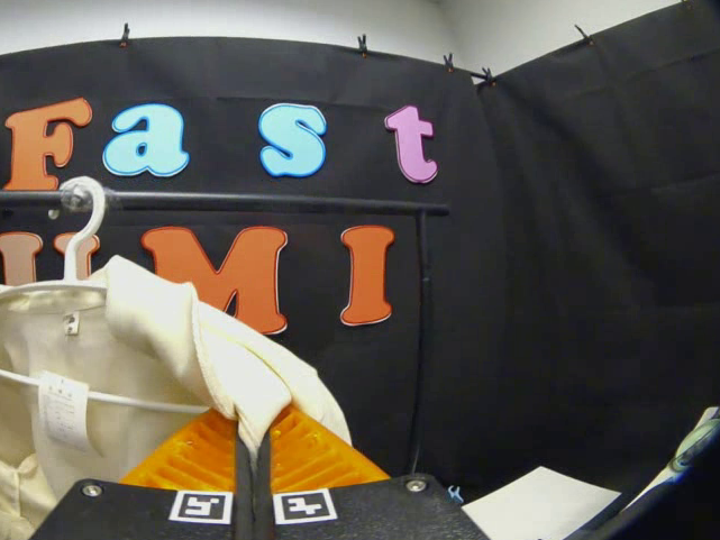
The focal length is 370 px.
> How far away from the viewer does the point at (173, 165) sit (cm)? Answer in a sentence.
The point at (173, 165) sits 83.1 cm from the camera.
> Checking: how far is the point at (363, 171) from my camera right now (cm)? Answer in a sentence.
Relative to the camera, the point at (363, 171) sits at a depth of 105.1 cm.
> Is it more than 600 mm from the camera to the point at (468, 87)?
Yep
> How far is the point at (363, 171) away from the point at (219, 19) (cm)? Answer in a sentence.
A straight line from the point at (363, 171) to the point at (219, 19) would be 85.1 cm long.
